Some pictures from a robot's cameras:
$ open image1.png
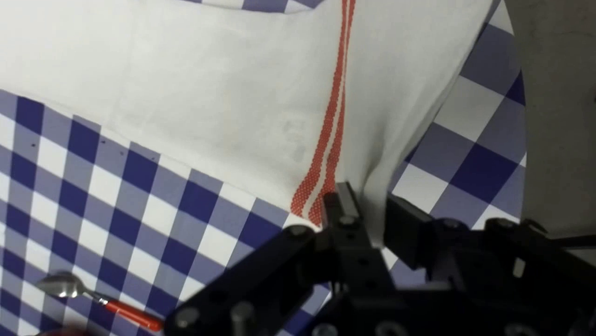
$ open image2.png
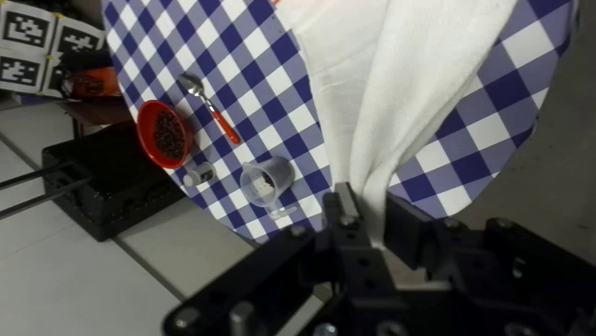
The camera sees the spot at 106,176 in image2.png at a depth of 1.391 m.
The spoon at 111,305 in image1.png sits 0.500 m from the camera.
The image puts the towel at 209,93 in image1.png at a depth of 0.344 m.
